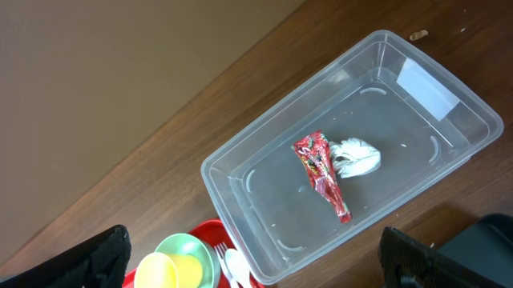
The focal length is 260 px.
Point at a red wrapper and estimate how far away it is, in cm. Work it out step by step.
Pixel: (322, 173)
Edges: (306, 137), (349, 221)
Size in pixels = sqrt((349 - 306)^2 + (221 - 137)^2) = 94 px
Physical size ≈ 13.5 cm
Distance = focal length * physical size / size in pixels = 260 * 13.5 / 94 = 37.3 cm
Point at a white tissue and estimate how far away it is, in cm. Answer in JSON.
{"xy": [357, 156], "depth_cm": 36.9}
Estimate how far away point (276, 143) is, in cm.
44.3
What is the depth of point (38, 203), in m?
0.54
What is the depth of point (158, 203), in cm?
50.5
